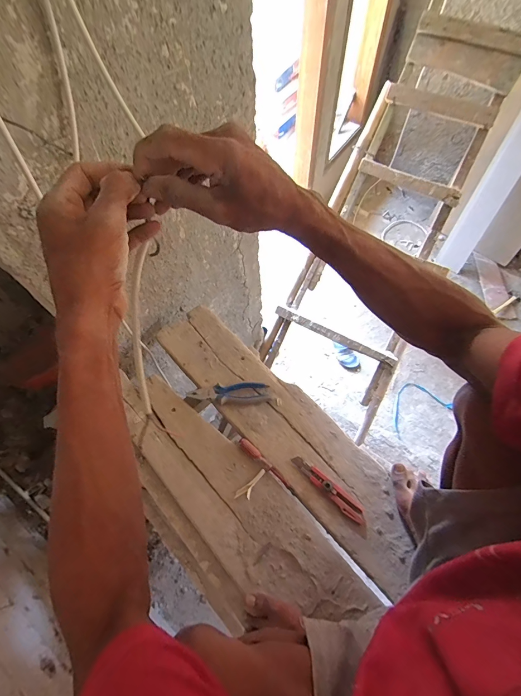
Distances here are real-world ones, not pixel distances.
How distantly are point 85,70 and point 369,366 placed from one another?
1825mm

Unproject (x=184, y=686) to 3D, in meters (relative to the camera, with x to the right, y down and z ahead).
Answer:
(-0.046, 0.203, 0.198)

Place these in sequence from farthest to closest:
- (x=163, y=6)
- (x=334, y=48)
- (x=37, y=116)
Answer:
1. (x=334, y=48)
2. (x=163, y=6)
3. (x=37, y=116)

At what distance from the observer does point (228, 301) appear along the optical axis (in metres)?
1.305

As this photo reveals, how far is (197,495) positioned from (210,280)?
0.678 meters

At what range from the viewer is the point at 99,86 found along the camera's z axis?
511 millimetres

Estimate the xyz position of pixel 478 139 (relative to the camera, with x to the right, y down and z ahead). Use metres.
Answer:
(0.874, -0.834, 1.321)

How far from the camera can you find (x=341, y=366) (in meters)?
2.022

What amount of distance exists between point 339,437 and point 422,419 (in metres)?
1.389

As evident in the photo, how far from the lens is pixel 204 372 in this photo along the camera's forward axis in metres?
0.814

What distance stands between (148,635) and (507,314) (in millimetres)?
2655

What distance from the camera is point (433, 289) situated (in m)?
0.335

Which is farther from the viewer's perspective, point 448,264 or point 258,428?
point 448,264

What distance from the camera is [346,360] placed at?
2026 millimetres

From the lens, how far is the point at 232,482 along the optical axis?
68.3cm

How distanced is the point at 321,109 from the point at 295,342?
1344mm

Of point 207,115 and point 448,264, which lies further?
point 448,264

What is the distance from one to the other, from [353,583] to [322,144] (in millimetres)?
2294

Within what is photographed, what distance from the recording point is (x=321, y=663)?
30.9cm

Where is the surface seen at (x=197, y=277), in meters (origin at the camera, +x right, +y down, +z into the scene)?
(-0.196, -0.217, 1.024)

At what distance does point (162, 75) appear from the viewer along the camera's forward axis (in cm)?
59.3

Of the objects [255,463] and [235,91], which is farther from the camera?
[235,91]

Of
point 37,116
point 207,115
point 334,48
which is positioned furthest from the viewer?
point 334,48
